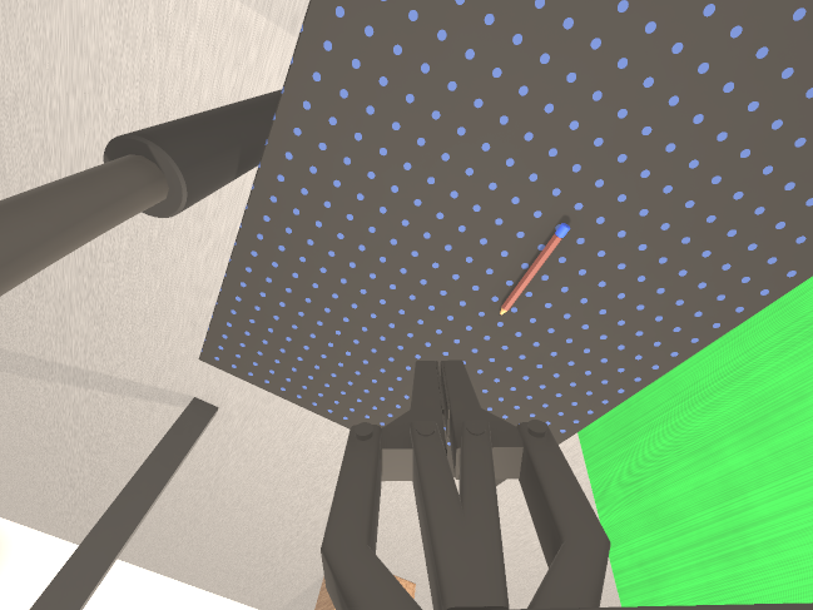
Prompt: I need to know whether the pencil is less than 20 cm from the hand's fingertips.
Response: No

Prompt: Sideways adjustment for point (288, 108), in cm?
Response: Close to 12.1 cm left.

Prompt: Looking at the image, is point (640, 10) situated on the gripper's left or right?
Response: For point (640, 10), it's right.

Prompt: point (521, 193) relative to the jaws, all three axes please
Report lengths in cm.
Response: 10.2 cm right, 1.8 cm up and 26.6 cm forward from the fingertips.

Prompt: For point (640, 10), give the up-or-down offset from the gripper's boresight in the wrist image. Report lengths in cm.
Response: Just 15.9 cm up.

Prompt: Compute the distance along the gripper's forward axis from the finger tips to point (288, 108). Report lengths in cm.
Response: Still 28.7 cm.

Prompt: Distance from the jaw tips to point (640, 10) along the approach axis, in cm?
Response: Close to 22.7 cm.

